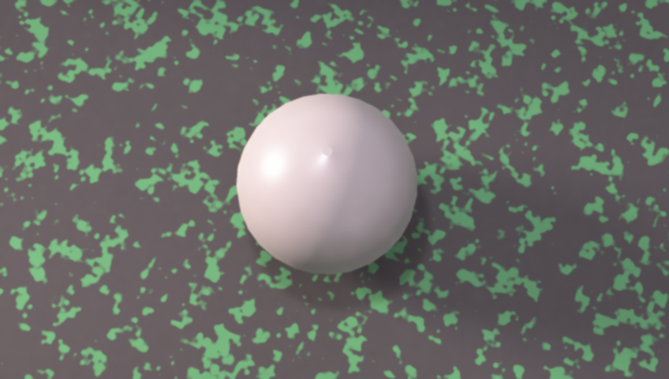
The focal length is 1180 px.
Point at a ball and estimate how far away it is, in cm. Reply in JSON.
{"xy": [327, 184], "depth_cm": 43.8}
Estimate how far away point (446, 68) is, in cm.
53.2
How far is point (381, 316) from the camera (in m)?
0.493
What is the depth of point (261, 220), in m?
0.453
